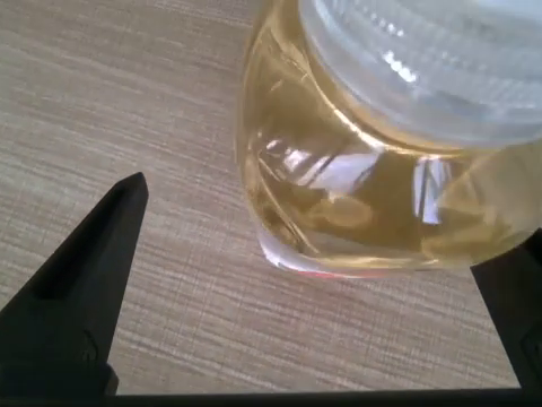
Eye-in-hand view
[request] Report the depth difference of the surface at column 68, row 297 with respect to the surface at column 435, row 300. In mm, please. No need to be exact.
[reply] -104
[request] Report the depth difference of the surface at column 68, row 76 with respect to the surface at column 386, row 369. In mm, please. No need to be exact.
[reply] 49
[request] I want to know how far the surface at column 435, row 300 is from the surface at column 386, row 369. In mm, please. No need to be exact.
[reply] 40
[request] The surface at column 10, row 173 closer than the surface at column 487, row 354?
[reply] no
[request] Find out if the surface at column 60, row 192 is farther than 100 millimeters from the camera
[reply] yes
